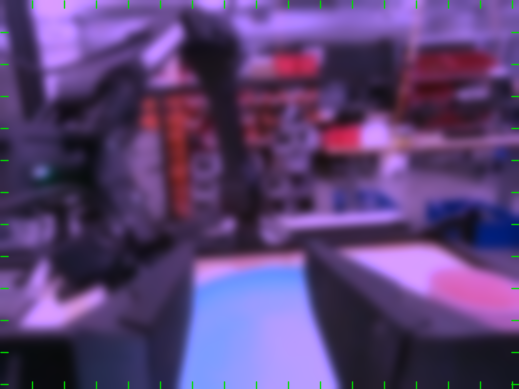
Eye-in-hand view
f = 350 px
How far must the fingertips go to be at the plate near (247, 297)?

About 17.1 inches from the plate near (247, 297).

